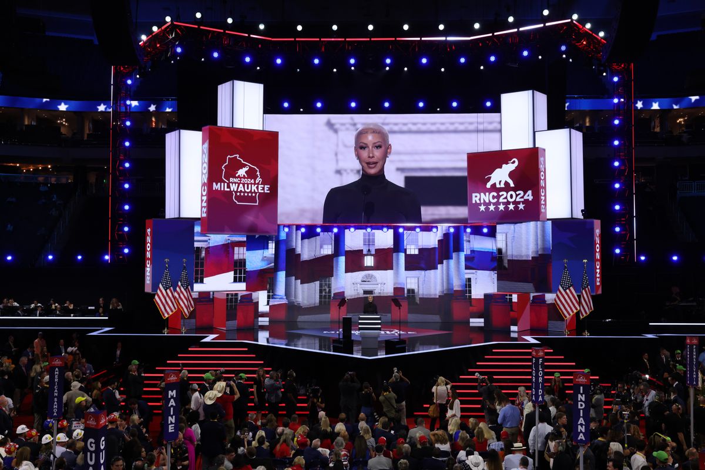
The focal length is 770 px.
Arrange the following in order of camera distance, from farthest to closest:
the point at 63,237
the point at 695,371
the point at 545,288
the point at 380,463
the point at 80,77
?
the point at 80,77
the point at 63,237
the point at 545,288
the point at 695,371
the point at 380,463

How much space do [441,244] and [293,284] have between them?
5.67 meters

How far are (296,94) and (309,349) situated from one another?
11.7m

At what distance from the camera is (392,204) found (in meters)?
28.1

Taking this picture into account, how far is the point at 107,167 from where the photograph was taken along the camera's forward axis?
41.9 m

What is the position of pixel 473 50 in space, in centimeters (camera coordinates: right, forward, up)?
(409, 2603, 620)

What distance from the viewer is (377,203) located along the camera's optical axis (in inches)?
1106

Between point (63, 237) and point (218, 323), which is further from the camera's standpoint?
point (63, 237)

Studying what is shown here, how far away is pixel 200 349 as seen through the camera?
2194 cm

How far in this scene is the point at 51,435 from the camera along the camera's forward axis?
12.9 metres

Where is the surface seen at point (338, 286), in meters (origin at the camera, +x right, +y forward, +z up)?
(-0.53, 28.47, -1.89)

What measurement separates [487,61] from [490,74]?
1.18m

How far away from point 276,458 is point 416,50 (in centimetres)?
1778

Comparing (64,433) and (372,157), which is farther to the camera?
(372,157)

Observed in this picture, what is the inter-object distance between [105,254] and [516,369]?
2066cm

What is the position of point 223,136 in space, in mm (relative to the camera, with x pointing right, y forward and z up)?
(-4163, 24953, 3177)

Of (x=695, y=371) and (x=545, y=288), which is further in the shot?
(x=545, y=288)

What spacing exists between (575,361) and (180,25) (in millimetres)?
16263

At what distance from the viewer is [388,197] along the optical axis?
28125 millimetres

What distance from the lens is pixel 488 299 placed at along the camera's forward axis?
87.5 feet

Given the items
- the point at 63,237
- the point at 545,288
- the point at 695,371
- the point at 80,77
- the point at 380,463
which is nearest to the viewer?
the point at 380,463

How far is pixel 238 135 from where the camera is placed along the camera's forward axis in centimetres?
2525

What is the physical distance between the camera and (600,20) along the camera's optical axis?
115ft
